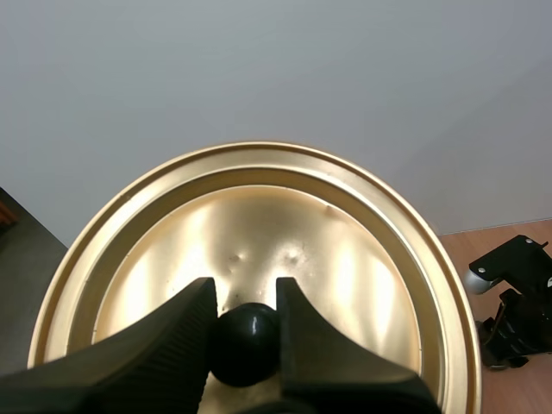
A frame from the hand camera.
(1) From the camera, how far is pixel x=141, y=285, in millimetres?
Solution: 151 millimetres.
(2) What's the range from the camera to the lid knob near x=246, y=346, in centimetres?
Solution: 10.9 centimetres.
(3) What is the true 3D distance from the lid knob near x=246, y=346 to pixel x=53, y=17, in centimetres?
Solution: 40.8 centimetres.
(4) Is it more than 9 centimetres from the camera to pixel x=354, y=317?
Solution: Yes.
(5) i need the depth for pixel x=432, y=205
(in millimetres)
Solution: 557 millimetres.
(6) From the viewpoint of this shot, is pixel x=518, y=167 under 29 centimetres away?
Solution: No.
